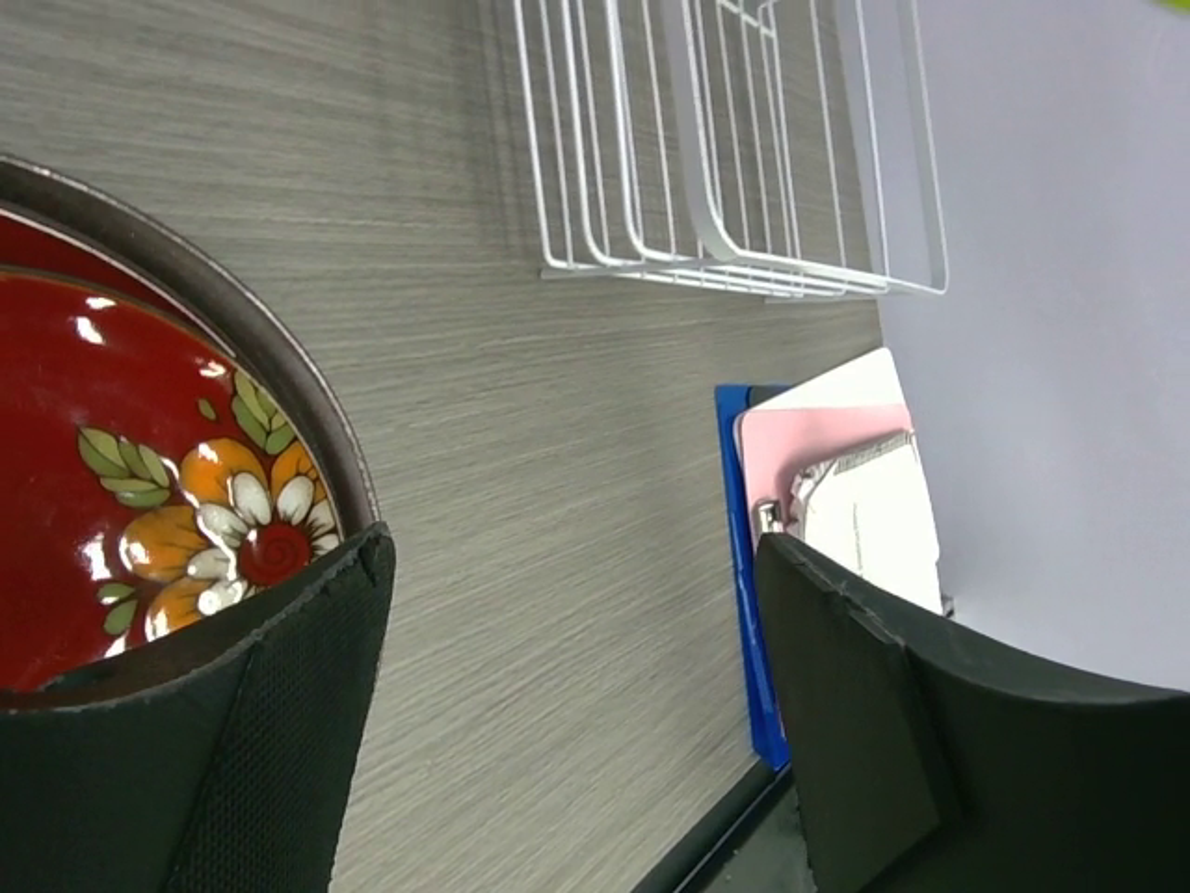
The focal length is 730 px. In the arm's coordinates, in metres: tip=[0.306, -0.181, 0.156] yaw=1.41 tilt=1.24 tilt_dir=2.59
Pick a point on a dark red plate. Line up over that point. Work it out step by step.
Dark red plate: pixel (168, 493)
Where the gripper would land: (266, 559)
Error right in the image ≈ -0.042 m
Error up in the image ≈ 0.014 m
Image right, in the arm's axes = (cos(yaw), sin(yaw)) = (cos(1.41), sin(1.41)) = (0.160, 0.987)
Image up, in the arm's axes = (-sin(yaw), cos(yaw)) = (-0.987, 0.160)
Move = error right × image right + error up × image up = -0.042 × (0.160, 0.987) + 0.014 × (-0.987, 0.160) = (-0.021, -0.039) m
Target = tip + move = (0.306, -0.181) + (-0.021, -0.039) = (0.285, -0.220) m
Length of the move = √((-0.021)² + (-0.039)²) = 0.044 m
Already lined up (within 0.02 m)? 0.044 ≥ 0.02, so no
